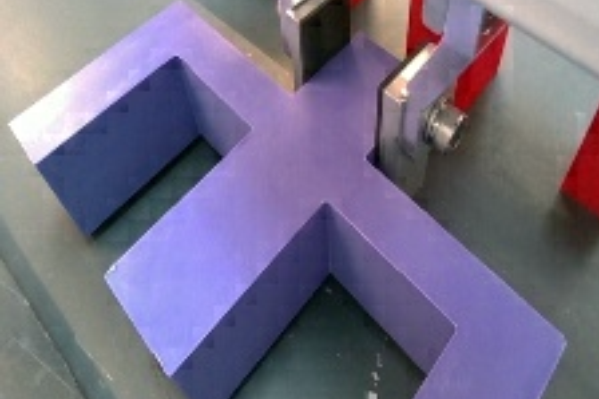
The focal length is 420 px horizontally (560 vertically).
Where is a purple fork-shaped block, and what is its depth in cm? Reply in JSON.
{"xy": [295, 199], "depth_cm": 12.2}
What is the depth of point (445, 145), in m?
0.122
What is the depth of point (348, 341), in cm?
13.3
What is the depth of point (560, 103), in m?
0.174
